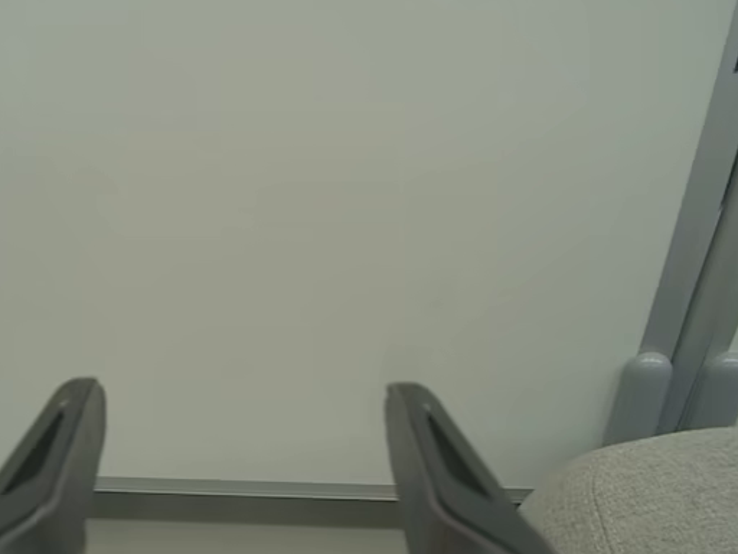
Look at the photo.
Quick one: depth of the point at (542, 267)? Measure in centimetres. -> 61.6 cm
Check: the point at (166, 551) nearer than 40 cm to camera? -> No
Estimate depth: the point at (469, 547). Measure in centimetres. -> 8.1 cm
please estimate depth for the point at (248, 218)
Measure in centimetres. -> 57.3 cm
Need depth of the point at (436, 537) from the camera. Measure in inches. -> 3.4 in
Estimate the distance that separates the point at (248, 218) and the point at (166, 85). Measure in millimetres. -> 120 mm
